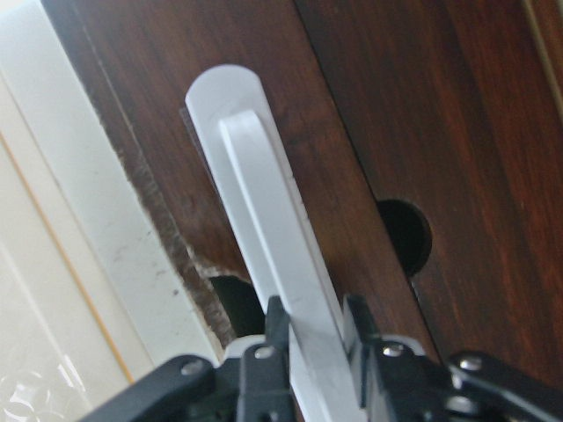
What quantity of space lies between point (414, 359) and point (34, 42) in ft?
0.595

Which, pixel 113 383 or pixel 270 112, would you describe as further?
pixel 113 383

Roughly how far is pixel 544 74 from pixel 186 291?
0.617 ft

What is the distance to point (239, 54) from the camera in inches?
6.63

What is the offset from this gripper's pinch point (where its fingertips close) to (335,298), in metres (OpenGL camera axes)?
(0.007, 0.003, -0.005)

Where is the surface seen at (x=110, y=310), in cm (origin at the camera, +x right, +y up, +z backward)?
(-7.8, -4.4, -18.0)

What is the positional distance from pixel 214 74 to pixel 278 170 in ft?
0.148

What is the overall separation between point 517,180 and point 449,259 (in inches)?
1.91

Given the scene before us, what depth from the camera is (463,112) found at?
0.183 meters

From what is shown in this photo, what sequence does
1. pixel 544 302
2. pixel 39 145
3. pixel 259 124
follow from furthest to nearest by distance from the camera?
pixel 544 302, pixel 39 145, pixel 259 124

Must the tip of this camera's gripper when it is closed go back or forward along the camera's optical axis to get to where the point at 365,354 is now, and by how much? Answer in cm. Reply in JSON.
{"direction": "back", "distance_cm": 4.2}

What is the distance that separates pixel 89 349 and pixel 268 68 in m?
0.145

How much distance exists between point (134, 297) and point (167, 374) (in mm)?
89

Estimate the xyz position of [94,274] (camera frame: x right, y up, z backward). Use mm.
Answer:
(-84, -28, -177)

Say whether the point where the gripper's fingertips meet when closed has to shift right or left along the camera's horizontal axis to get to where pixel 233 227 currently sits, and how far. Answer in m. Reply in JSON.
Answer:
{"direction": "left", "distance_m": 0.033}

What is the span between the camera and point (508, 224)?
0.191 meters

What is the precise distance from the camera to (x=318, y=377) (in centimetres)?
15.1

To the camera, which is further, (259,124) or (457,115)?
(457,115)

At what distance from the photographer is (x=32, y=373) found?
0.594 ft

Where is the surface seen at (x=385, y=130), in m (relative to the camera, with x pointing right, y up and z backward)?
(0.042, 0.034, -0.179)

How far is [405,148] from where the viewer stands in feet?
0.595

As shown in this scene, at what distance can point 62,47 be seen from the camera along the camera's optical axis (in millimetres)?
164

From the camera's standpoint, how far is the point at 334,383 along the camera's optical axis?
152 mm

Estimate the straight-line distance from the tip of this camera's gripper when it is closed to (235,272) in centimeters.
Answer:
3.9

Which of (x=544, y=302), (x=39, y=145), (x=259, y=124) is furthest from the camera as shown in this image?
(x=544, y=302)

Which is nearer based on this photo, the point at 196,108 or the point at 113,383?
the point at 196,108

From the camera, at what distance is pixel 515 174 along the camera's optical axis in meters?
0.189
